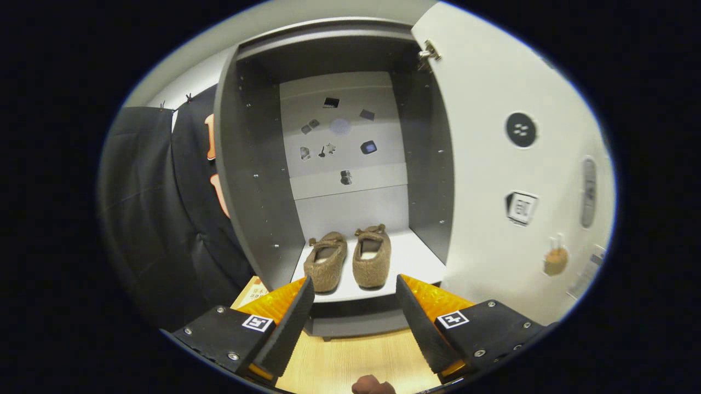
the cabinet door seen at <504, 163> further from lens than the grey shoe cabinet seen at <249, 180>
No.

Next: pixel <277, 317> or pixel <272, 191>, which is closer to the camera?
Pixel <277, 317>.

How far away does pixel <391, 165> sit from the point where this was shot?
~50.6 centimetres.

